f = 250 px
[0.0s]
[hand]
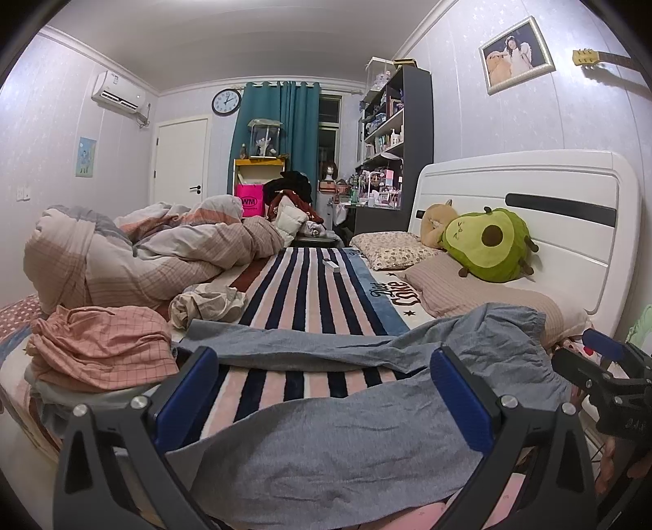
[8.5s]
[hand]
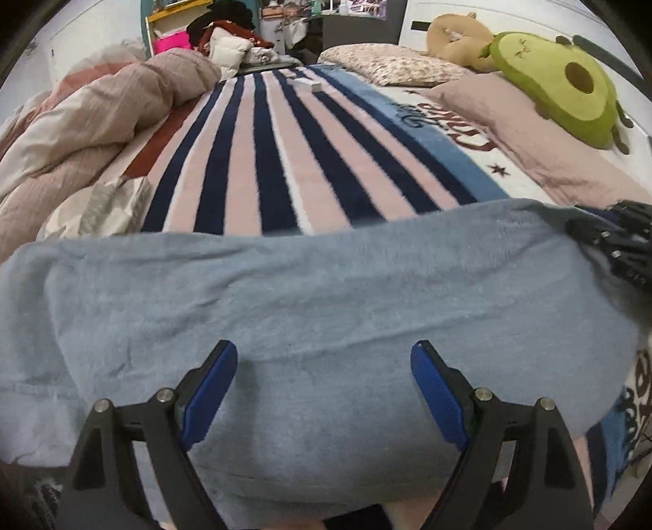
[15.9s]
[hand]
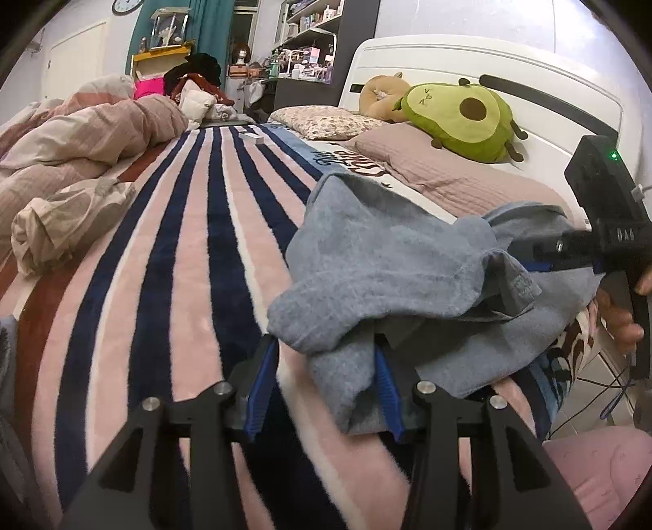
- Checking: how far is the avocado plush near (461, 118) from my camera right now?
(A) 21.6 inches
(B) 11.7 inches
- A
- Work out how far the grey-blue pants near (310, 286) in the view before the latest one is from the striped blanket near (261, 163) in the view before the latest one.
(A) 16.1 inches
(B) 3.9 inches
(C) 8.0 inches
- C
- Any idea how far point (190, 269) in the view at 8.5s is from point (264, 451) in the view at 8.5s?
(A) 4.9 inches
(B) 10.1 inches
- A
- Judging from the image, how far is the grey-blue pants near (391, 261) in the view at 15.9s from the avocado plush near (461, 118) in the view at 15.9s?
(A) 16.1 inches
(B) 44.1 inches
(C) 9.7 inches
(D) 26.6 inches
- D
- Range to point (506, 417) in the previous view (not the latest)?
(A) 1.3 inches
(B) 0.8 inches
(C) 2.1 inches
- C
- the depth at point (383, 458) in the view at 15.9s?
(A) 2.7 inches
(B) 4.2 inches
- B
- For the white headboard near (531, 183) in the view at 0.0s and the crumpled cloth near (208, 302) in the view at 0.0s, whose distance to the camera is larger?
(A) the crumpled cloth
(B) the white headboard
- B
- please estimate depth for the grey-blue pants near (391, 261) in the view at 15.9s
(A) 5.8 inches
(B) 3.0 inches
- A
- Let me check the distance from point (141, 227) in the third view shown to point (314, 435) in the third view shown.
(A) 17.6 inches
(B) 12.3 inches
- B
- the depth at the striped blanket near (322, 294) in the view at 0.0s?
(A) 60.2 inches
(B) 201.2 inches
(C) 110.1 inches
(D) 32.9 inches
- D
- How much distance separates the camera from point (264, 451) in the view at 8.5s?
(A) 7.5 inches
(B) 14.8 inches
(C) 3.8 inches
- C
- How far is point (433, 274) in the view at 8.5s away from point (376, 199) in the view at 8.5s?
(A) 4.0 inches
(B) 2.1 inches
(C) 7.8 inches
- A
